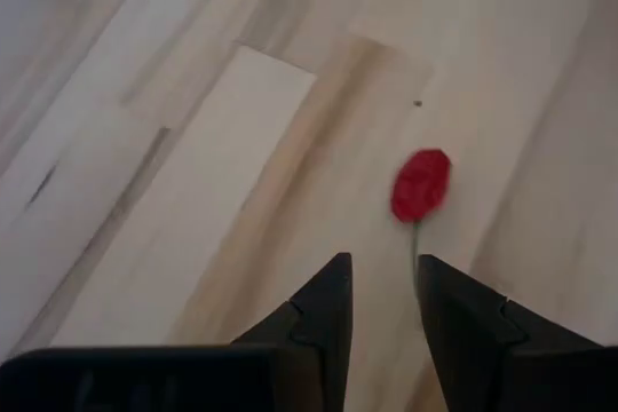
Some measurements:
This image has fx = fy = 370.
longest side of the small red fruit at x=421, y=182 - 3.2 centimeters
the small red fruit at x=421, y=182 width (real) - 2.0 centimeters
